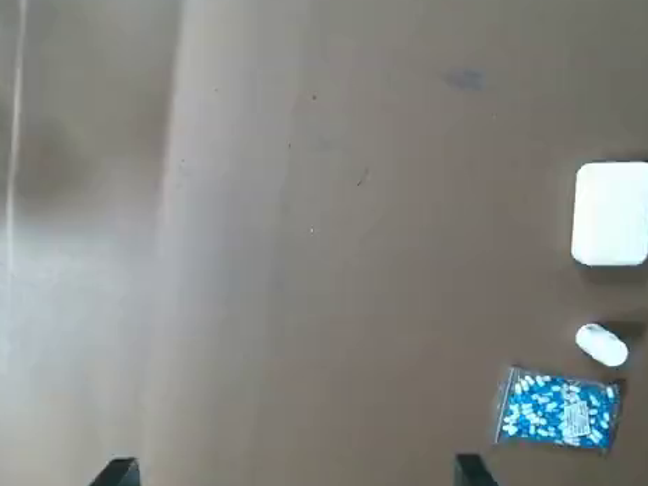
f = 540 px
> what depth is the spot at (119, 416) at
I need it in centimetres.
The camera is 63.4 centimetres from the spot at (119, 416).
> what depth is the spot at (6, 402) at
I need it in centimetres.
The camera is 63.4 centimetres from the spot at (6, 402).
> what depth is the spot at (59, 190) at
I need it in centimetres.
The camera is 59.5 centimetres from the spot at (59, 190).
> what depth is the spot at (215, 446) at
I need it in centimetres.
The camera is 63.8 centimetres from the spot at (215, 446).
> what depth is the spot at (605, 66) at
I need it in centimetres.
The camera is 56.9 centimetres from the spot at (605, 66).
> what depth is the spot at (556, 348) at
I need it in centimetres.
The camera is 61.5 centimetres from the spot at (556, 348).
